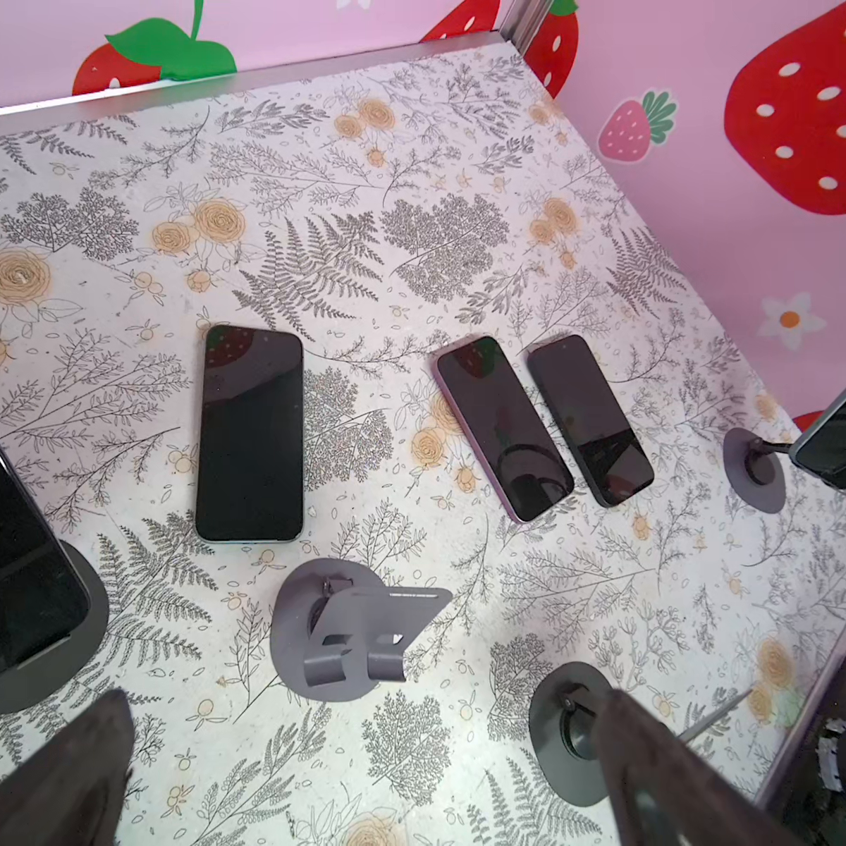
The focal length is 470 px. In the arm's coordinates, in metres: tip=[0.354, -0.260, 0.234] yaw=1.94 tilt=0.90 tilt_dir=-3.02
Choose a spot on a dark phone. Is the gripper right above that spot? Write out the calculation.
Dark phone: at (573, 385)
Where the gripper would land: (267, 667)
Error right in the picture: about 0.249 m
Error up in the picture: about 0.209 m
Picture right, in the arm's axes = (cos(yaw), sin(yaw)) = (cos(1.94), sin(1.94)) = (-0.361, 0.933)
Picture up, in the arm's axes = (-sin(yaw), cos(yaw)) = (-0.933, -0.361)
Move = error right * picture right + error up * picture up = 0.249 * (-0.361, 0.933) + 0.209 * (-0.933, -0.361) = (-0.285, 0.157) m
New position = tip + move = (0.354, -0.260) + (-0.285, 0.157) = (0.069, -0.103) m
Length of the move = sqrt((-0.285)^2 + 0.157^2) = 0.325 m
Lined up (within 0.02 m)? 0.325 >= 0.02, so no
